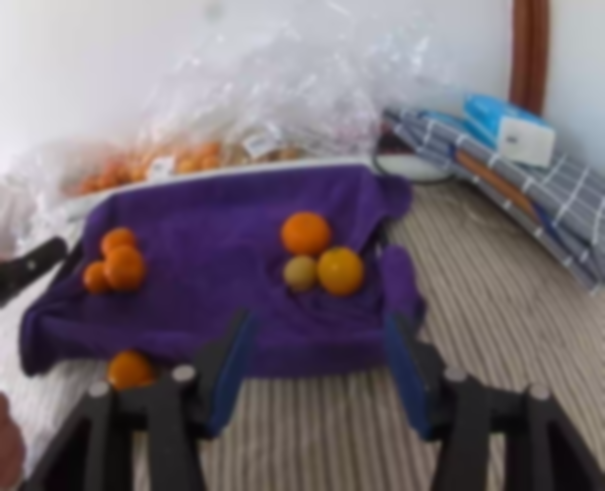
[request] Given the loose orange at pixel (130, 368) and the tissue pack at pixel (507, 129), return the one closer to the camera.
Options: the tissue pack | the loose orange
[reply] the loose orange
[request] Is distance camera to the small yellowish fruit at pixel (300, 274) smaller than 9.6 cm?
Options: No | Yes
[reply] No
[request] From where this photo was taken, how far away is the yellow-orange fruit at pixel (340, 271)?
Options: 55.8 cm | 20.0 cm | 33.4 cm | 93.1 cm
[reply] 20.0 cm
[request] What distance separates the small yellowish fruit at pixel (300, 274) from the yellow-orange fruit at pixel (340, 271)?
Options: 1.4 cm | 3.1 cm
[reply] 3.1 cm
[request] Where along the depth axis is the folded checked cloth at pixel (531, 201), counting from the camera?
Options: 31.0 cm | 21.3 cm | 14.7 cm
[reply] 21.3 cm
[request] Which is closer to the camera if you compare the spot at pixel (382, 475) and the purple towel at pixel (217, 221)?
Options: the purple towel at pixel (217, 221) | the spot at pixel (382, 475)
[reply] the spot at pixel (382, 475)
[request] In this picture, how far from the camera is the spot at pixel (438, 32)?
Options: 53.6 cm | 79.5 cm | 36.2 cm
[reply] 36.2 cm
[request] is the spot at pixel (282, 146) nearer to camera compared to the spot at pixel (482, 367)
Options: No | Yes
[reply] No
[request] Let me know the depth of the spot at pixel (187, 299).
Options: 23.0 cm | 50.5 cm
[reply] 23.0 cm
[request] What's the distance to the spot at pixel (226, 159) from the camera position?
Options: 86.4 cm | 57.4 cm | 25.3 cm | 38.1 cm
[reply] 38.1 cm
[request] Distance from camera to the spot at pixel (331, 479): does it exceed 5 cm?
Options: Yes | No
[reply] Yes
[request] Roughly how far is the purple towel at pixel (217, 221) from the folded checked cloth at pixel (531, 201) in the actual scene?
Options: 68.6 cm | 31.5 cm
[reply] 31.5 cm
